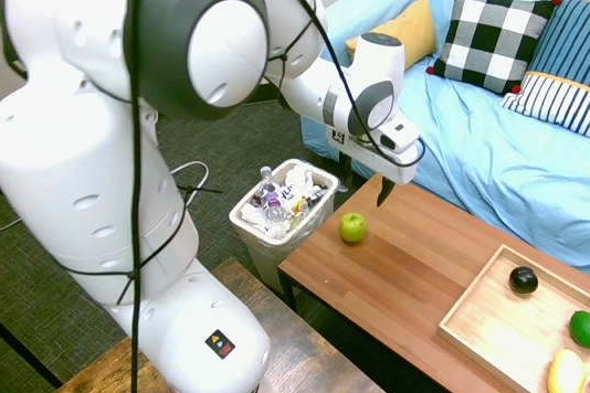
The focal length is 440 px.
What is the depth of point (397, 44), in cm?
68.1
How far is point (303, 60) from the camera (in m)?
0.46
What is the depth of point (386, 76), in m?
0.68
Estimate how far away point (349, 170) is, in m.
0.92
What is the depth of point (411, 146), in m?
0.79
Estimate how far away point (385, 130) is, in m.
0.76
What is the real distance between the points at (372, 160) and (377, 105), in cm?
18.9
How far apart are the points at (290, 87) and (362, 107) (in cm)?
12.3
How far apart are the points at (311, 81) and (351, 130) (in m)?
0.10
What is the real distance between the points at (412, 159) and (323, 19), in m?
0.38
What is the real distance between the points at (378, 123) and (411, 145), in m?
0.12
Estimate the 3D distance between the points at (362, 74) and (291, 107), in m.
0.14
